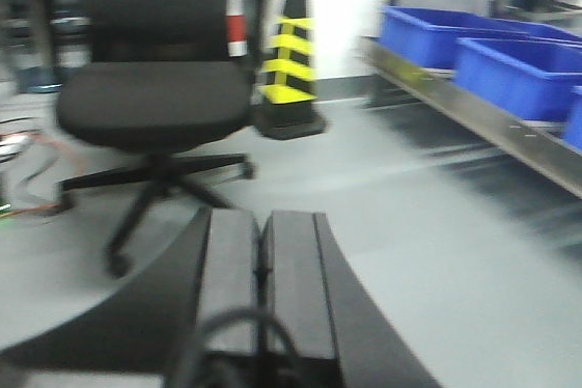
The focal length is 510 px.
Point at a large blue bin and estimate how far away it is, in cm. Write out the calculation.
Position in the image: (576, 127)
Edge pixels: (578, 87), (578, 147)
Span in pixels = 147 - 87 = 60 px
True span: about 16.1 cm
Distance from the camera = focal length * true span / span in pixels = 510 * 16.1 / 60 = 136.8 cm
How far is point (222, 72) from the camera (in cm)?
148.6
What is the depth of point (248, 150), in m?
2.039
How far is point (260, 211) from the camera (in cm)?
165.9
